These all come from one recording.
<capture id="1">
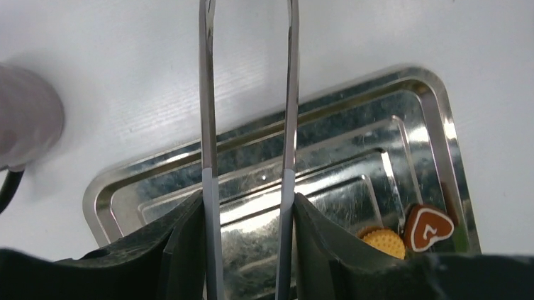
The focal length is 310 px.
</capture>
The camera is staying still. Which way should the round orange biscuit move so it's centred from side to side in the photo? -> left
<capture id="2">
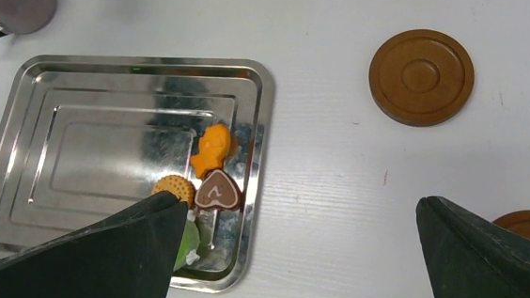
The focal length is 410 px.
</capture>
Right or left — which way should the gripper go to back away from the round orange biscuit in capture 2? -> right
